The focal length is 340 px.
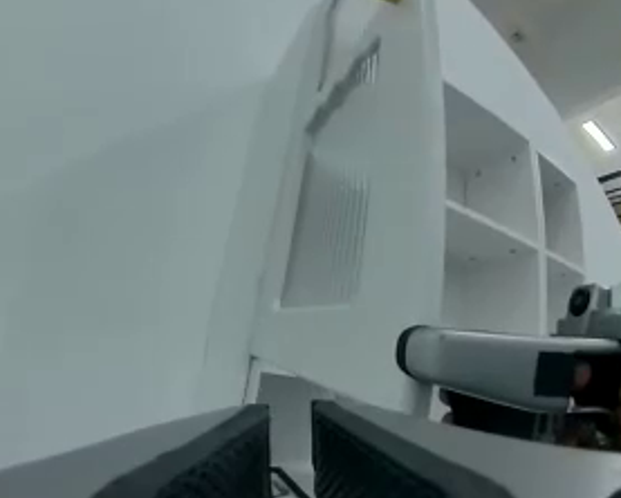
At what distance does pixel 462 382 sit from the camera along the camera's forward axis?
0.14 m

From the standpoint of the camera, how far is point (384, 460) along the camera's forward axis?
0.07 m

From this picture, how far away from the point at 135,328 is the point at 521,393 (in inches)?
23.67

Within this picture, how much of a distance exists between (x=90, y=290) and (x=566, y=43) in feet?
17.37

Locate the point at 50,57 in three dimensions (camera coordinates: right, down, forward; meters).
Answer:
(-0.550, -0.407, 0.537)

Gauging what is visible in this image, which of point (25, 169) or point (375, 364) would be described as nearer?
point (375, 364)

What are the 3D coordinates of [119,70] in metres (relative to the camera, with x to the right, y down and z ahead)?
(-0.404, -0.381, 0.600)

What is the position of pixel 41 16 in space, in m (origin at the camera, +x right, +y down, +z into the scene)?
(-0.604, -0.526, 0.531)

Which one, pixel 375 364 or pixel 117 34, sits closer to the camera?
pixel 375 364

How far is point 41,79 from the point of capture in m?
0.53

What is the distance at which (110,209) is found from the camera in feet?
1.87

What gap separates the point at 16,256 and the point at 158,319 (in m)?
0.29

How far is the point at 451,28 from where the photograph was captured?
1248 millimetres

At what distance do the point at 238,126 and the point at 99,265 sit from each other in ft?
1.34

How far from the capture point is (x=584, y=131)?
14.686ft

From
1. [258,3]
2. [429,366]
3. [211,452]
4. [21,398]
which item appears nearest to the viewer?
[211,452]

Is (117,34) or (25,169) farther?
(117,34)

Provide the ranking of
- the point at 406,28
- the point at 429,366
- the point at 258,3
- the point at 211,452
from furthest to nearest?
the point at 258,3 → the point at 406,28 → the point at 429,366 → the point at 211,452

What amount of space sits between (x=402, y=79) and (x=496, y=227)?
1.958 ft

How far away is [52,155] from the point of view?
528 millimetres

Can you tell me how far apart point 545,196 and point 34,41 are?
151.5 centimetres

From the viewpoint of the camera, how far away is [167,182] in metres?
0.62

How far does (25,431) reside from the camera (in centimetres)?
44.9
